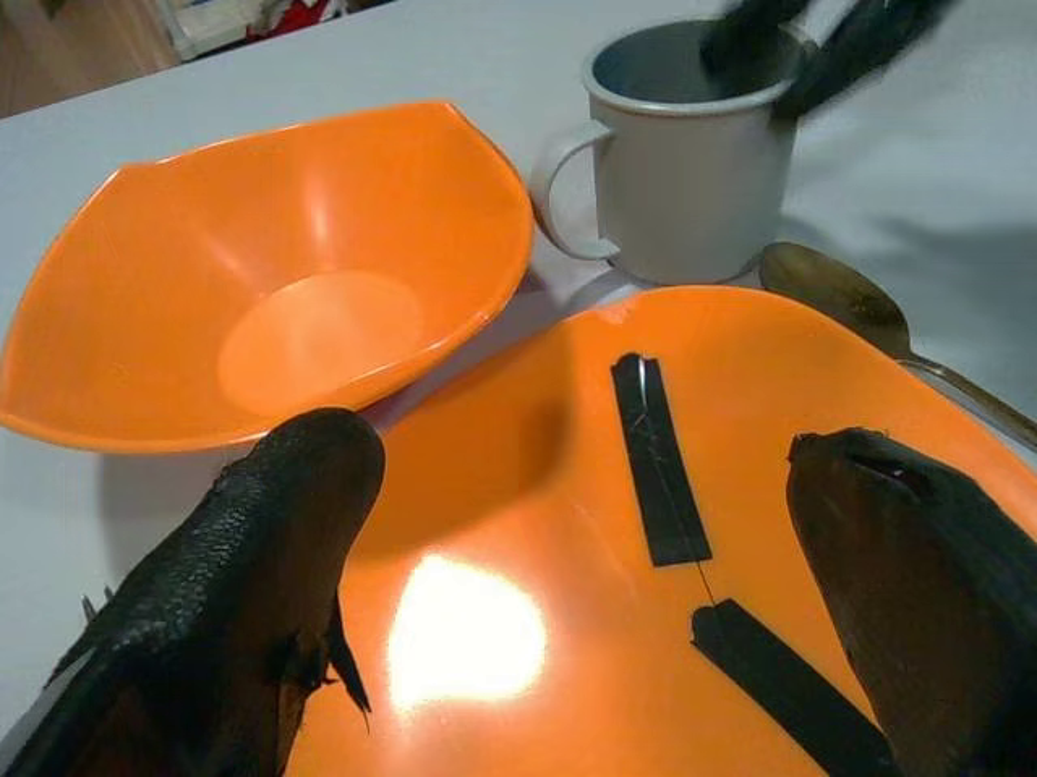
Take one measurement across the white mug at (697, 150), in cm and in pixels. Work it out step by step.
Physical size: about 8.0 cm
Endpoints: (574, 127), (786, 167)
Size in the image = sqrt((786 - 574)^2 + (167 - 127)^2) = 216 px
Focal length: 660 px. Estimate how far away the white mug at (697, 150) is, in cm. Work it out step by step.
Distance = focal length * physical size / size in the image = 660 * 8.0 / 216 = 24.4 cm
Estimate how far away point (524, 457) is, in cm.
21.8
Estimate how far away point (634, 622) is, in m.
0.182
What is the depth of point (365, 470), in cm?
9.1
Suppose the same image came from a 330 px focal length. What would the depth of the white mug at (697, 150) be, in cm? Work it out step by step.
Distance = focal length * physical size / size in the image = 330 * 8.0 / 216 = 12.2 cm
